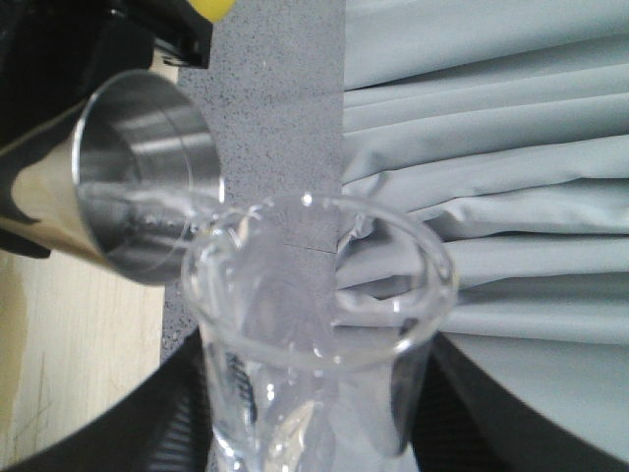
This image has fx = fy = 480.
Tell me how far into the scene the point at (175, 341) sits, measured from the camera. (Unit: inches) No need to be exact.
Close to 12 inches.

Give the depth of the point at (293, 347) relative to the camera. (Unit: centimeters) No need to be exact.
Roughly 14 centimeters from the viewpoint.

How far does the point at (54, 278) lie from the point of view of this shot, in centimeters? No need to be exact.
The camera is 21 centimeters from the point at (54, 278).

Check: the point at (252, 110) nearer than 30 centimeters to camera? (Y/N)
N

